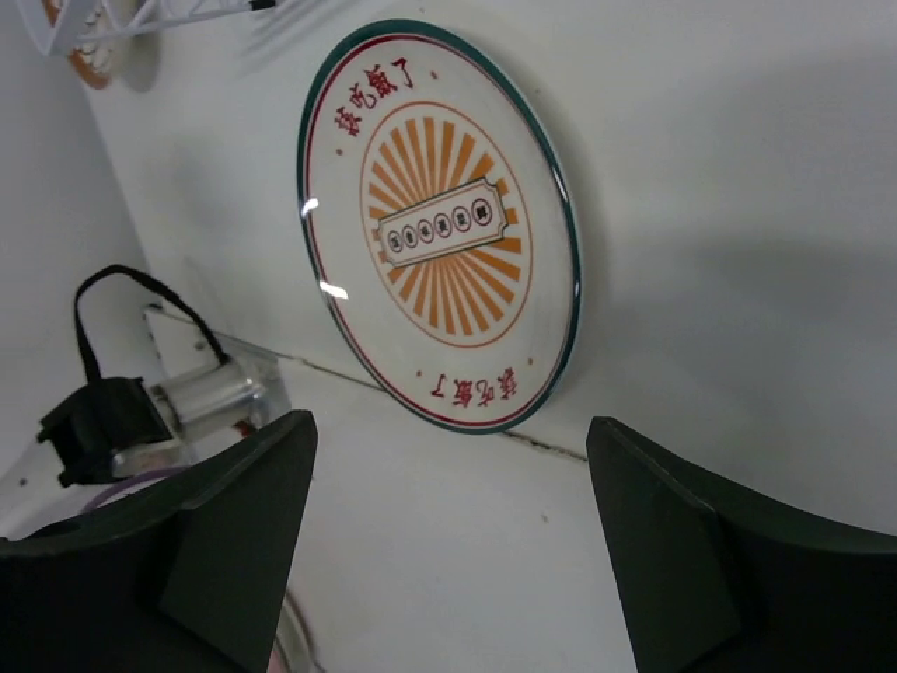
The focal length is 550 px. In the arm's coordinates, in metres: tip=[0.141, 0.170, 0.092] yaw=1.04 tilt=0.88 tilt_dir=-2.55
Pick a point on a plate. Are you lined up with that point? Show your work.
Plate: pixel (437, 209)
Going straight down, the gripper lands at: (653, 306)
Offset right in the picture ~ -0.118 m
Offset up in the picture ~ 0.015 m
Picture right, in the arm's axes = (cos(yaw), sin(yaw)) = (cos(1.04), sin(1.04)) = (0.506, 0.862)
Picture up, in the arm's axes = (-sin(yaw), cos(yaw)) = (-0.862, 0.506)
Move = offset right * picture right + offset up * picture up = -0.118 * (0.506, 0.862) + 0.015 * (-0.862, 0.506) = (-0.073, -0.094) m
Target = tip + move = (0.141, 0.170) + (-0.073, -0.094) = (0.068, 0.076) m
Distance to move = sqrt((-0.073)**2 + (-0.094)**2) = 0.119 m
Lined up (within 0.02 m)? 0.119 >= 0.02, so no
